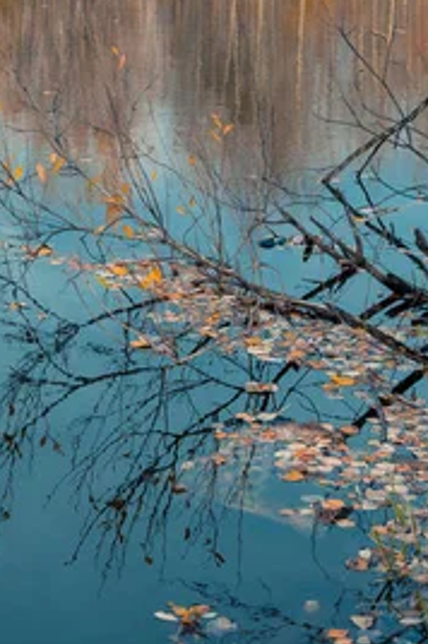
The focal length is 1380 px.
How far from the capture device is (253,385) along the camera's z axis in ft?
20.8

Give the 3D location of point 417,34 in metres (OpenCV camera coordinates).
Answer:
(2.20, -3.11, 14.90)

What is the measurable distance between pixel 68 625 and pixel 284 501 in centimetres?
114

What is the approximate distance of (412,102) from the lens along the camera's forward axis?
11.6 metres

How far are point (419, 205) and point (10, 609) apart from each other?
201 inches

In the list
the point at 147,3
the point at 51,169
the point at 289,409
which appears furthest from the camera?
the point at 147,3

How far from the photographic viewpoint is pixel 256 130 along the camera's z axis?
10669mm

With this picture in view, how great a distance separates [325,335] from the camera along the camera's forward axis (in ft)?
22.4

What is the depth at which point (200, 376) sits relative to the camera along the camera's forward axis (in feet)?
21.1

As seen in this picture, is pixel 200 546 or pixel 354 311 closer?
pixel 200 546

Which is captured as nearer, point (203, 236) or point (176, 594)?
point (176, 594)

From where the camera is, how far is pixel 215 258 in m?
7.41

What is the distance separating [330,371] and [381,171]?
3.55 m

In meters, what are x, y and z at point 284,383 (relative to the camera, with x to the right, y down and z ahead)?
(0.32, 0.28, 6.37)

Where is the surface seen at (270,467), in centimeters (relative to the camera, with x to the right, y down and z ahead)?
(22, 58, 564)

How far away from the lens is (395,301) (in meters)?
7.35

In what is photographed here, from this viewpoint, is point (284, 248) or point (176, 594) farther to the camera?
point (284, 248)

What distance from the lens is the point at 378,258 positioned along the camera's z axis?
788 centimetres

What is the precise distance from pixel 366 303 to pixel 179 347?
1179 mm

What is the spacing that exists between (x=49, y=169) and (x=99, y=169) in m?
0.34

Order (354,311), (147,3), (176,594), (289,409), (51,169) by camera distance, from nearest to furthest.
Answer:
(176,594) → (289,409) → (354,311) → (51,169) → (147,3)

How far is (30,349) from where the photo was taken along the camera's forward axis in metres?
6.64

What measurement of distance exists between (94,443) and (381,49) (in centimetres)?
875
